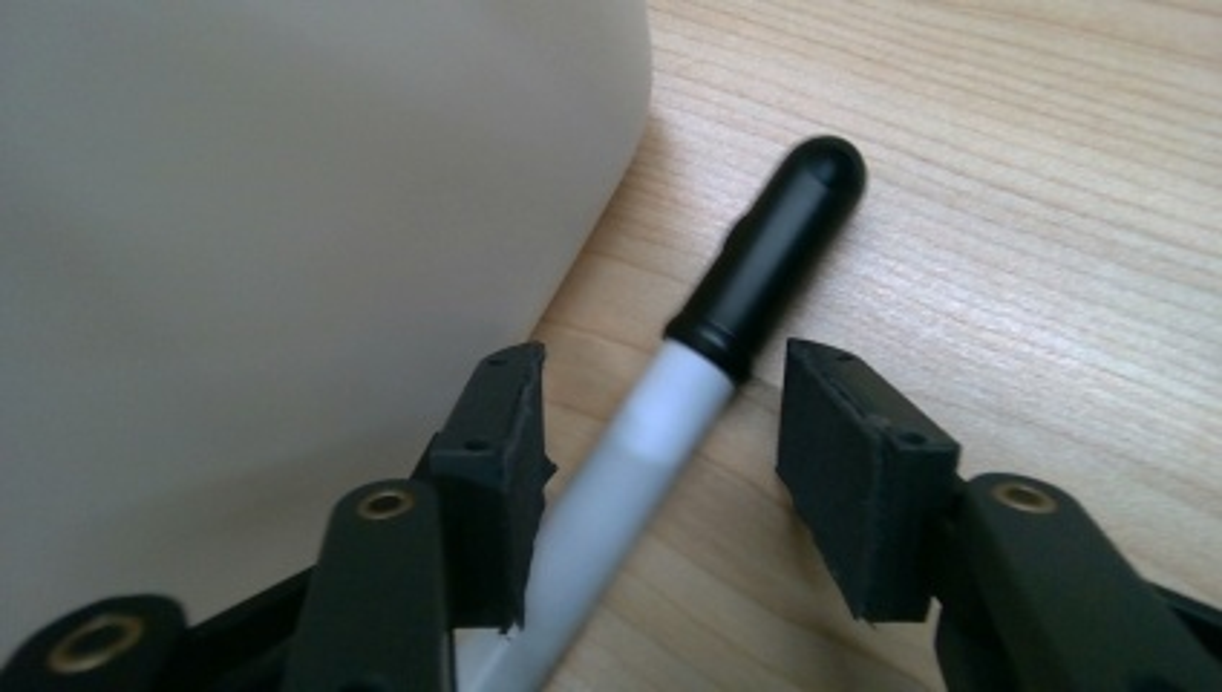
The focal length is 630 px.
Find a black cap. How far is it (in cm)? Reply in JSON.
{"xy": [779, 246], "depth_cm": 9.1}
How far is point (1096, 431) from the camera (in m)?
0.100
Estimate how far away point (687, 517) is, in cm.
10.8
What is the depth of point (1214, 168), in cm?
10.7
